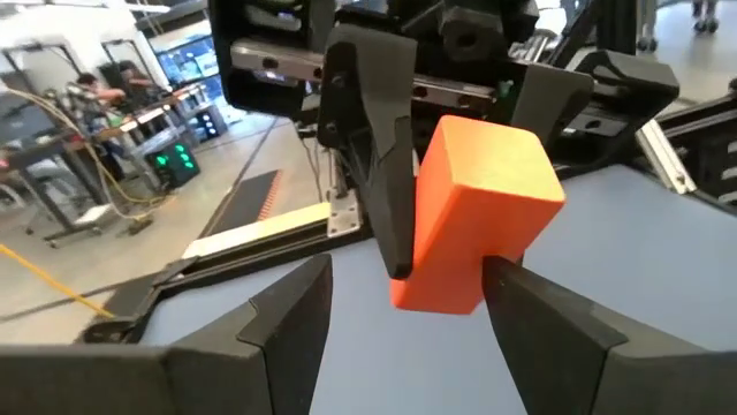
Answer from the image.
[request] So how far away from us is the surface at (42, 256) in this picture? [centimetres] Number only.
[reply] 350.2
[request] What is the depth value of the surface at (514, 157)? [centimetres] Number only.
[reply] 9.1
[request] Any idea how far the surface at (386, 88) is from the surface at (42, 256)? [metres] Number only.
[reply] 4.638
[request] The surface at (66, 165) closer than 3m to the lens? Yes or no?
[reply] No.
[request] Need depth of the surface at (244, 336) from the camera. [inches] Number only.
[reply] 2.5
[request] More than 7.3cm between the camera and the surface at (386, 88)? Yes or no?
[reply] Yes.
